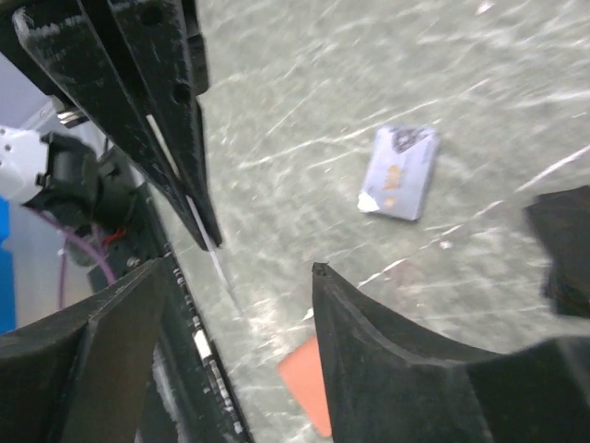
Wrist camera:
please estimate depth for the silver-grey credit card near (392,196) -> roughly 39 centimeters
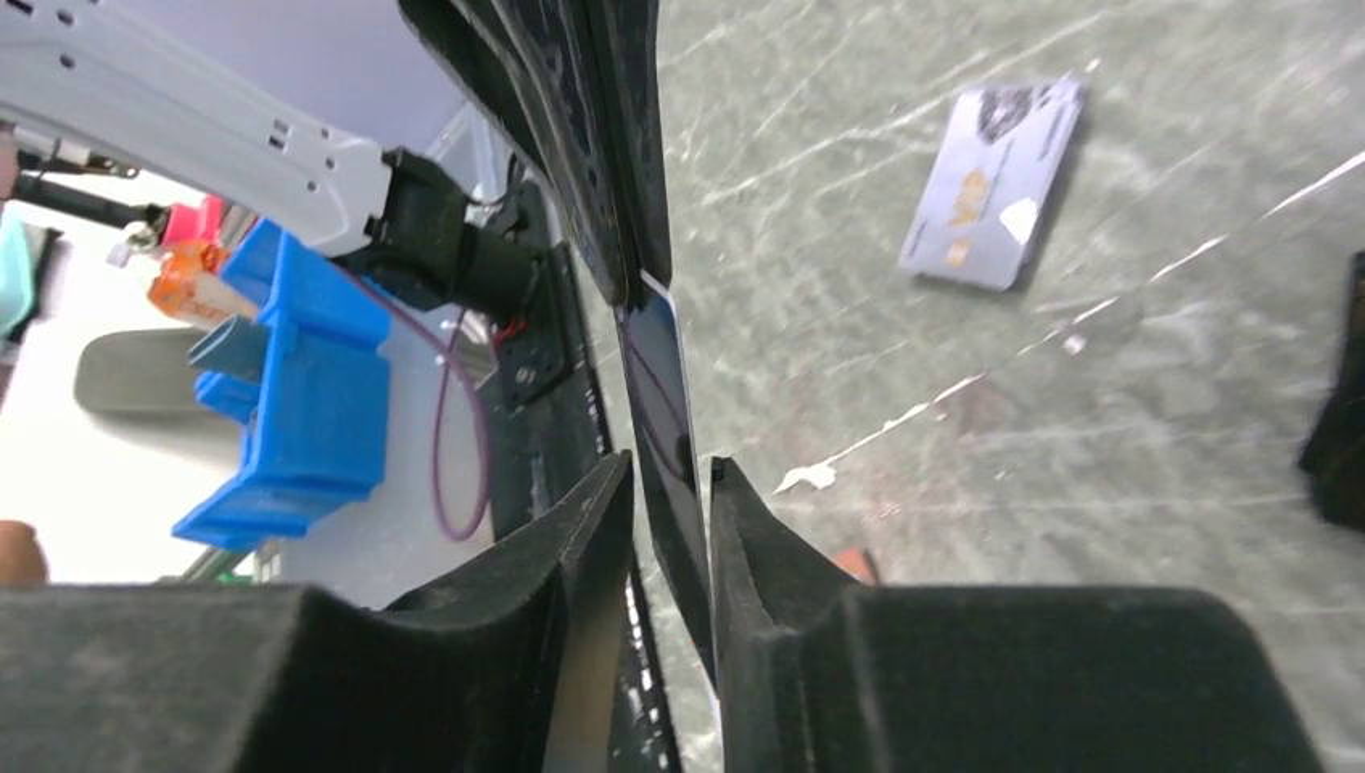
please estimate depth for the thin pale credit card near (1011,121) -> roughly 31 centimeters
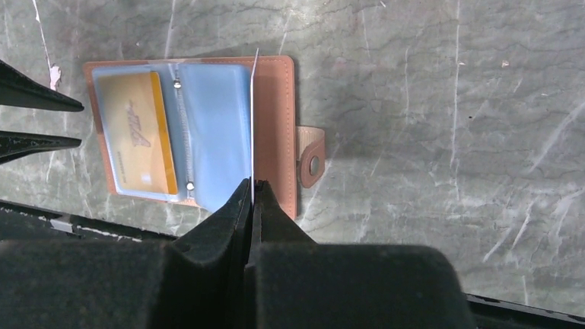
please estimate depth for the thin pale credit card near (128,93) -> roughly 22 centimeters
